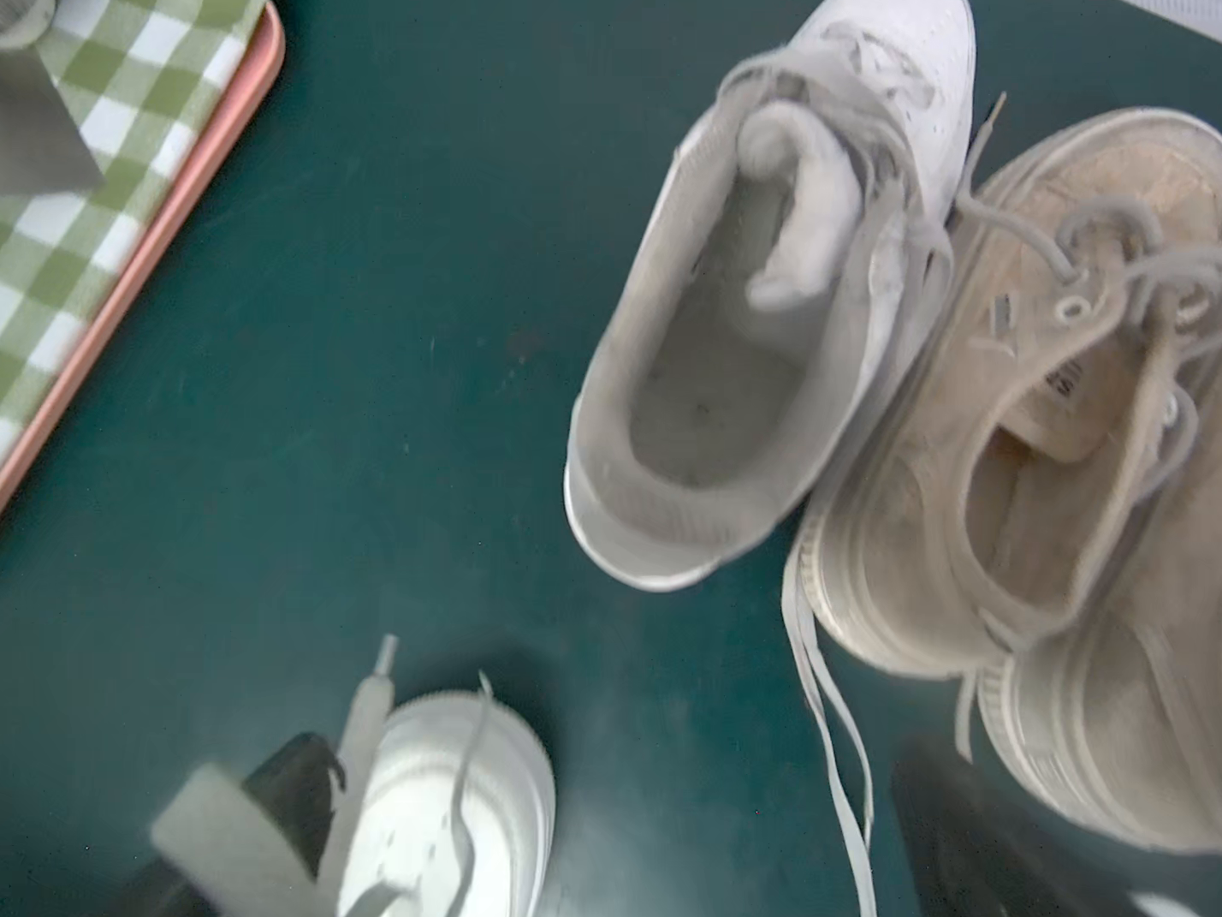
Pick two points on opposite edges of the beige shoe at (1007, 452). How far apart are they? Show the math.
Real size ≈ 23.9 cm
Endpoints: (899, 672), (1176, 111)
Size in pixels = sqrt((1176 - 899)^2 + (672 - 111)^2) = 626 px
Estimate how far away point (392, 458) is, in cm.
26.1
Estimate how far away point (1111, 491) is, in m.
0.183
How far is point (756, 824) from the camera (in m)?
0.234
